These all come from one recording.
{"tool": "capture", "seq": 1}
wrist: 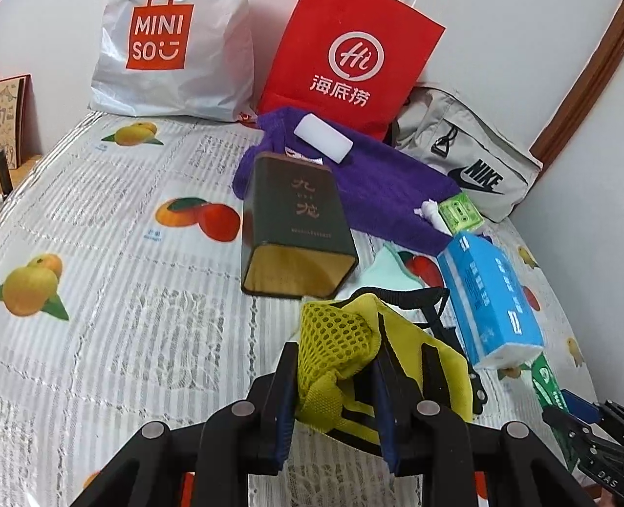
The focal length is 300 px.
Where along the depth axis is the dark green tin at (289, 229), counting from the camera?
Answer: 8.3 in
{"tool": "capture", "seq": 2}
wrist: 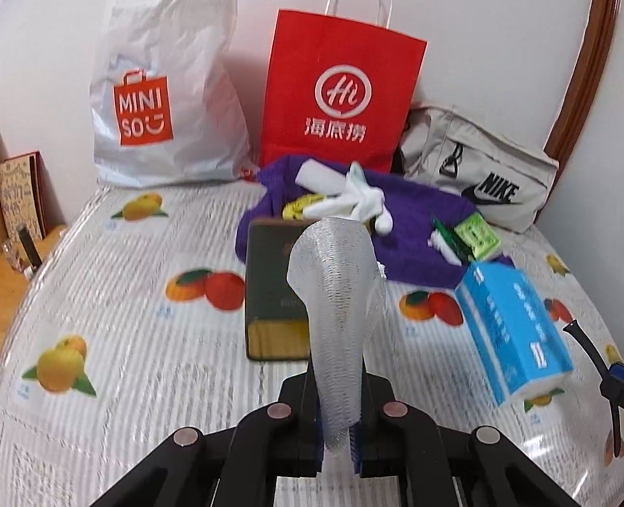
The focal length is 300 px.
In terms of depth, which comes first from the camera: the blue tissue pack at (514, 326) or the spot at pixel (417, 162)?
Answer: the blue tissue pack at (514, 326)
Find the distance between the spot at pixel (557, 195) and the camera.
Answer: 23.9 in
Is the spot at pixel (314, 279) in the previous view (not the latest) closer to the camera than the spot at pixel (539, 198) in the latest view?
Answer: yes
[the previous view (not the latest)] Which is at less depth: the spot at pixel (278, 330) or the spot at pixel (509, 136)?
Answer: the spot at pixel (278, 330)
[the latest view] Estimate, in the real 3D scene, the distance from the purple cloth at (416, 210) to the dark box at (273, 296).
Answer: 13.6 in
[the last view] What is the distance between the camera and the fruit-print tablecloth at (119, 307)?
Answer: 9.8 in
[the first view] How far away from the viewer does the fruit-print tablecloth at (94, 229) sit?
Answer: 8.6 in
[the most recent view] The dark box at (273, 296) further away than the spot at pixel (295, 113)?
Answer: no
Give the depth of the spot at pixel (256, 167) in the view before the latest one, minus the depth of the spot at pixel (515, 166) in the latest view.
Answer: -7.9 in
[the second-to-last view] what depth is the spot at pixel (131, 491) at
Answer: 1.8 in
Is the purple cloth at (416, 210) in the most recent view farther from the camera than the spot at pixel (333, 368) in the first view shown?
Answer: yes
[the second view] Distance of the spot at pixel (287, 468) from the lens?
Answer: 2.4 in
